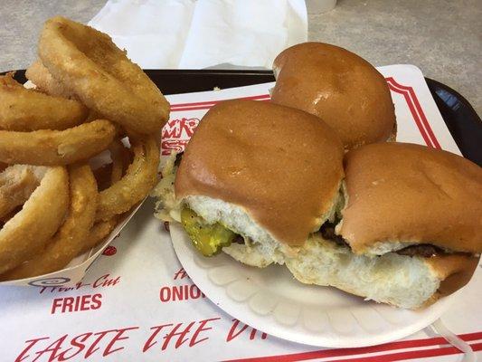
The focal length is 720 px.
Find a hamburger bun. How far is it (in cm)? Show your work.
Location: (382, 272)
Opposite edges: (286, 263), (467, 281)
Size in pixels = √((467 - 286)² + (281 - 263)²) = 182 px
True size ≈ 8.2 cm
Distance = focal length · true size / size in pixels = 720 · 8.2 / 182 = 32.4 cm
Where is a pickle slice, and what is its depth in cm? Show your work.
Location: (205, 233)
Opposite edges: (181, 215), (228, 245)
Size in pixels = √((228 - 181)² + (245 - 215)²) = 56 px
True size ≈ 2.5 cm
Distance = focal length · true size / size in pixels = 720 · 2.5 / 56 = 32.1 cm
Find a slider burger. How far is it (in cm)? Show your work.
Location: (253, 181)
Opposite edges: (157, 215), (342, 148)
Size in pixels = √((342 - 157)² + (215 - 148)²) = 197 px
True size ≈ 8.7 cm
Distance = focal length · true size / size in pixels = 720 · 8.7 / 197 = 31.8 cm
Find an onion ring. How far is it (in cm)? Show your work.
Location: (102, 75)
Opposite edges: (43, 27), (162, 126)
Size in pixels = √((162 - 43)² + (126 - 27)²) = 155 px
True size ≈ 7.0 cm
Distance = focal length · true size / size in pixels = 720 · 7.0 / 155 = 32.5 cm
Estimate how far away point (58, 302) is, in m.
0.34
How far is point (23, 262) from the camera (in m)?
0.31
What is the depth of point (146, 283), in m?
0.35
